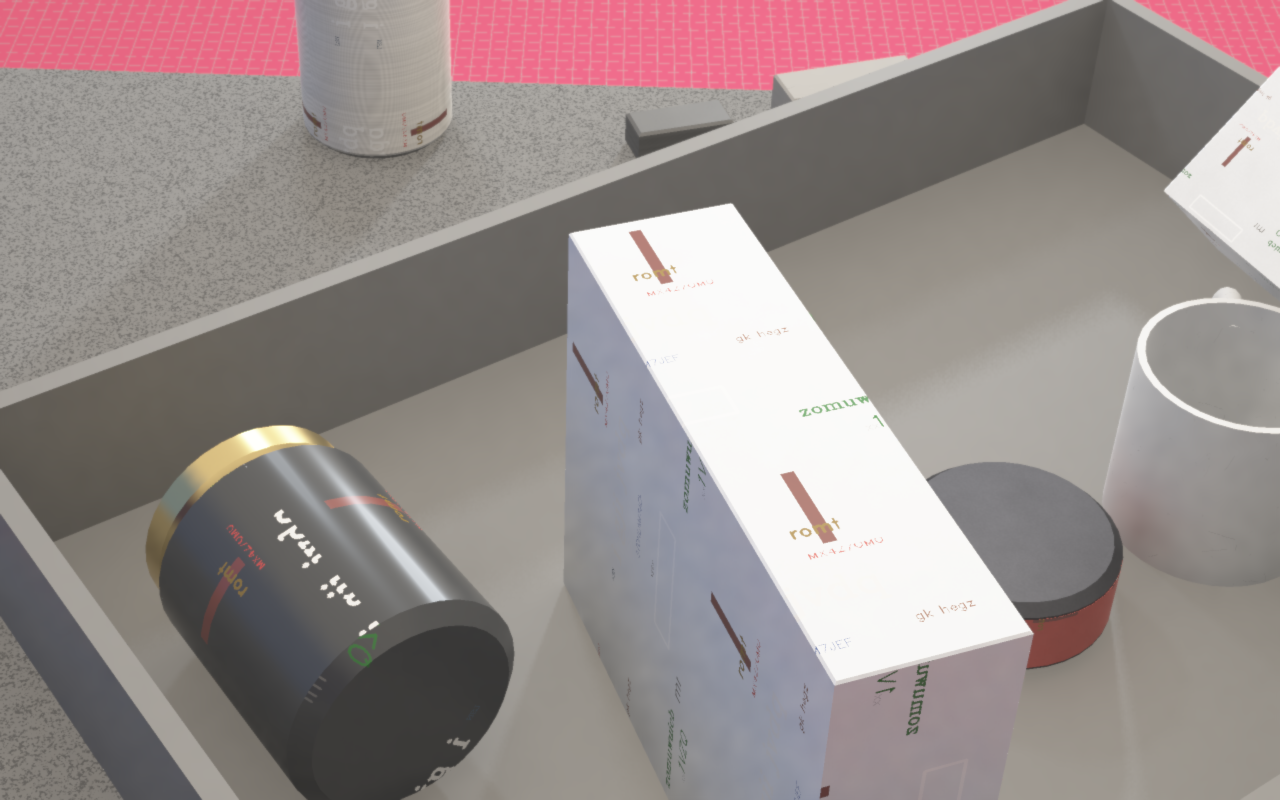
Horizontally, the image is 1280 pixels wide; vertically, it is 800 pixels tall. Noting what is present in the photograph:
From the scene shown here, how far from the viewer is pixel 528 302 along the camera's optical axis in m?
0.91

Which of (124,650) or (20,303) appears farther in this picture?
(20,303)

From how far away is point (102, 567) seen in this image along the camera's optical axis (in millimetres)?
817

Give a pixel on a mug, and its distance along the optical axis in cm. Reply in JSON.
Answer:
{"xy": [1193, 461], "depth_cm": 79.8}

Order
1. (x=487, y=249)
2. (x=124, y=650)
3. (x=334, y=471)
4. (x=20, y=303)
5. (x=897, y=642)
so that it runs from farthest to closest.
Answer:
(x=20, y=303) → (x=487, y=249) → (x=334, y=471) → (x=124, y=650) → (x=897, y=642)

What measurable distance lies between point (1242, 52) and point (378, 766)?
2216 millimetres

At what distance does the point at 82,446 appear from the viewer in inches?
31.87

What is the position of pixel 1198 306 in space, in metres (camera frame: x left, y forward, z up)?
(-0.220, 0.840, 0.037)

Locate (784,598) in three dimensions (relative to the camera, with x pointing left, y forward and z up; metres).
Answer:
(-0.040, 0.584, -0.054)

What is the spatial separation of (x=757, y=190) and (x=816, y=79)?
0.12m

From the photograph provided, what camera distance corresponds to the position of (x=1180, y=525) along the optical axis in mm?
818

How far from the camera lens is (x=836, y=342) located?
94.1 cm

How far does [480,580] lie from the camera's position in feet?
2.69

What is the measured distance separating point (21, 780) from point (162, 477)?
14.7 cm

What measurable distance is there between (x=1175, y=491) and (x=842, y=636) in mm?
282

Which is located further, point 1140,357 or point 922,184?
point 922,184

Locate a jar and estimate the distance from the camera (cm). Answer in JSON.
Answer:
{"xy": [327, 616], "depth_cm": 68.5}

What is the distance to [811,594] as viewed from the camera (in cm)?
58.5

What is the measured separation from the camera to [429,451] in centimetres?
87.5
